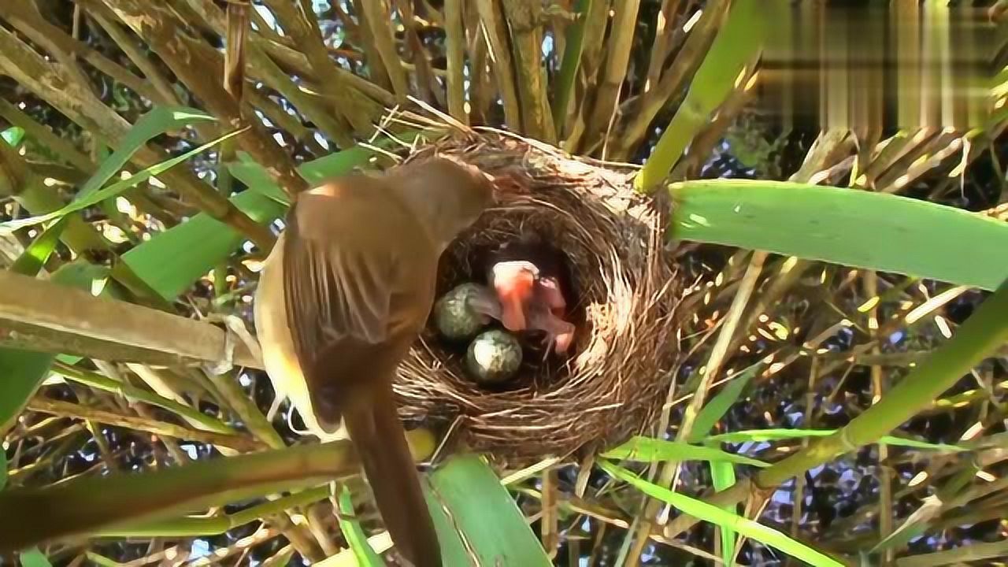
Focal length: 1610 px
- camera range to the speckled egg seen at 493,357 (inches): 17
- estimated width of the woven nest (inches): 3
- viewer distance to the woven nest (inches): 17
